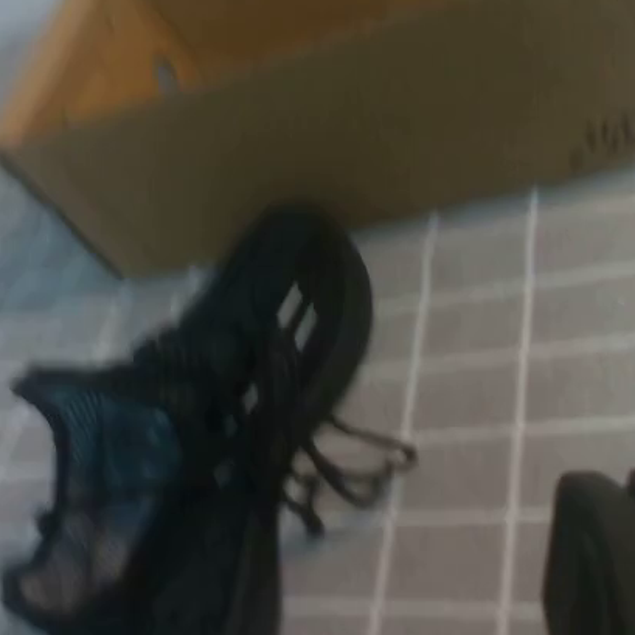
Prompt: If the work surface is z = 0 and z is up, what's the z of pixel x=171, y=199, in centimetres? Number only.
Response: 5.4

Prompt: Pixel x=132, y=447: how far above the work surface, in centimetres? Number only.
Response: 5.3

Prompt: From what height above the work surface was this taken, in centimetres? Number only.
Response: 31.1

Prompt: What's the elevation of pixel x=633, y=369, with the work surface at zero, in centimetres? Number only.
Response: 0.0

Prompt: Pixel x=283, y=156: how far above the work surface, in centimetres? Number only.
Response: 6.3

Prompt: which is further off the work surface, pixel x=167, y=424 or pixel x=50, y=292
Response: pixel x=167, y=424

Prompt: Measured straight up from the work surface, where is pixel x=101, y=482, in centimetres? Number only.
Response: 4.8

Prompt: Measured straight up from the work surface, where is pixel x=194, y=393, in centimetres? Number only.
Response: 5.2

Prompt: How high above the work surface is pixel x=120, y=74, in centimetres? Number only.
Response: 7.2

